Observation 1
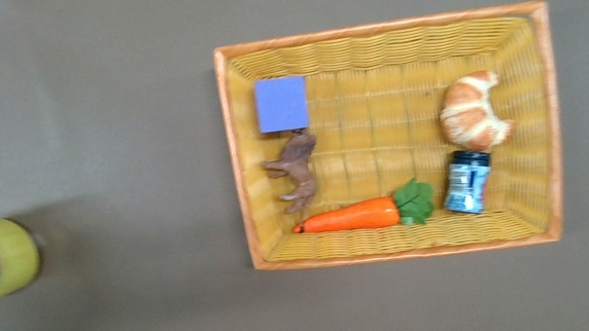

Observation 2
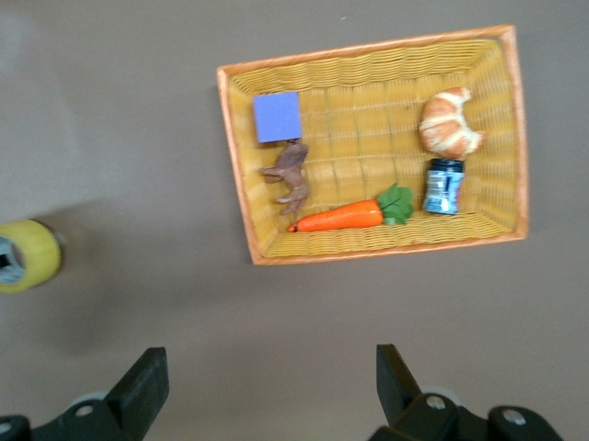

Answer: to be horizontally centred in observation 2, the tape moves right.
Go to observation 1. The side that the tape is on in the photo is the left.
